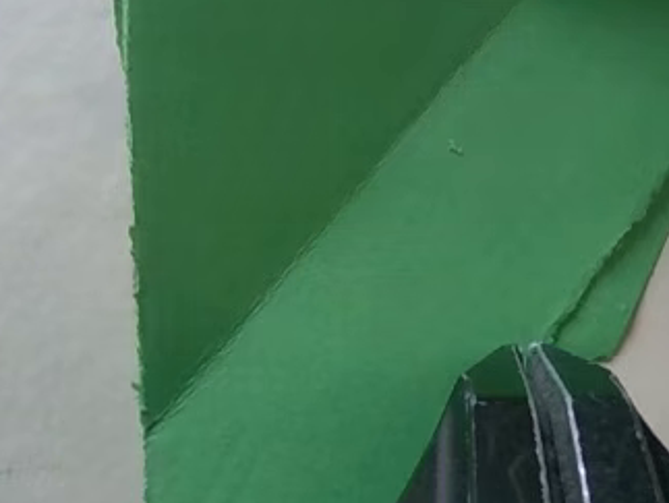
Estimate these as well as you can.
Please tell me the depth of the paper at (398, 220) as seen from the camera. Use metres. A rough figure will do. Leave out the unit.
0.11
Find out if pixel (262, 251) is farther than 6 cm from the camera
yes
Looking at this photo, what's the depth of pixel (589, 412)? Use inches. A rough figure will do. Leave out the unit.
3
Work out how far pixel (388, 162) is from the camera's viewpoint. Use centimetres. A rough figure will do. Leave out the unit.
12
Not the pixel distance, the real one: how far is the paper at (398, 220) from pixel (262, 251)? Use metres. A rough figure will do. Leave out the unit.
0.02
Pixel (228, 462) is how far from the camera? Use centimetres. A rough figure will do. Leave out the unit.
9
